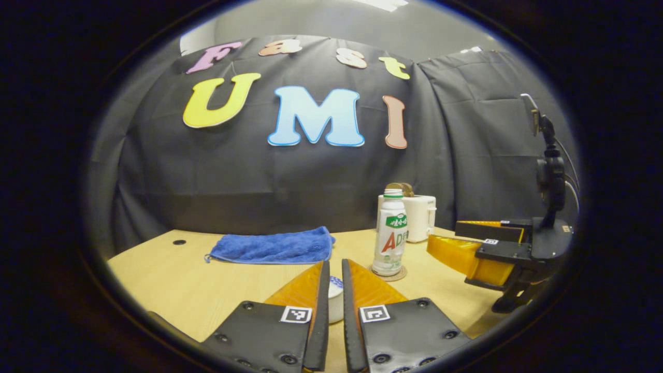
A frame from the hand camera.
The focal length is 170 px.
What's the range from the camera to the surface at (298, 70)? (Unit: inches) Number only.

23.8

distance camera the surface at (449, 124)
(Unit: inches) Number only.

25.2

At what distance from the camera does the surface at (374, 230) appear? (Unit: inches) Number only.

28.0

How far away does the surface at (463, 128) sit from the point where this was shot? (Unit: inches) Number only.

22.7

Let me know the depth of the surface at (408, 113). (Unit: inches) Number only.

30.4

how far the surface at (380, 111) from the surface at (463, 128)
(Unit: inches) Number only.

17.2

How far is the surface at (380, 111) from where the picture was taken? (Unit: inches) Number only.

28.1

is the surface at (303, 223) closer than 20 inches to the camera
Yes or no?

No

